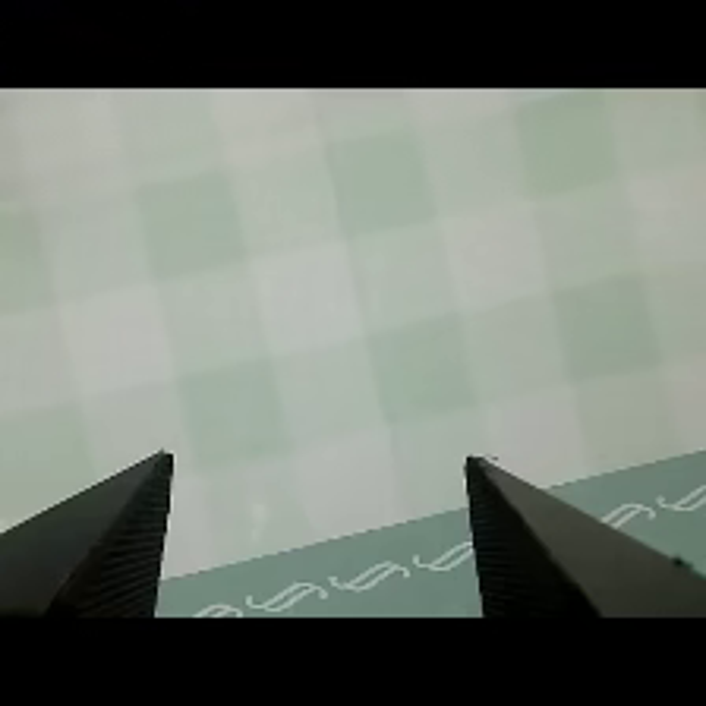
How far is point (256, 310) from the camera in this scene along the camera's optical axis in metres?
0.300

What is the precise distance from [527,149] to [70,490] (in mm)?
226

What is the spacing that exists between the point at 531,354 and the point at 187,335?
137 mm

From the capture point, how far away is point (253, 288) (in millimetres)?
300

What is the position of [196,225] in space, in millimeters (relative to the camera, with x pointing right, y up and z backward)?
(-52, 55, -299)

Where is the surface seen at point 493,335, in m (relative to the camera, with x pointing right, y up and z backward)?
(0.066, 0.012, -0.304)

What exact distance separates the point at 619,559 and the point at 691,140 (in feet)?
0.902

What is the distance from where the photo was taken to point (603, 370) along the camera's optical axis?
306mm

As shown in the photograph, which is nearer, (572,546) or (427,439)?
(572,546)

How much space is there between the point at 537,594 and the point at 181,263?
234 mm

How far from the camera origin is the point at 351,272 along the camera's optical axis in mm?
301

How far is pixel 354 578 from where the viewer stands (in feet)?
0.991

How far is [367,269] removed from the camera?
0.302m

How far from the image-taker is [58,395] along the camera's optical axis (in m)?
0.296

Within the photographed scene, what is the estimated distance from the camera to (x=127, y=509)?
0.328ft

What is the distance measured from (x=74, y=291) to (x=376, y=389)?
0.410 ft

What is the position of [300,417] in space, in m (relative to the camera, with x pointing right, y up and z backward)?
(-0.011, -0.021, -0.301)

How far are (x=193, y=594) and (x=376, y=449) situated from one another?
0.092 metres

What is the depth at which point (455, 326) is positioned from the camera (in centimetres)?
30.3
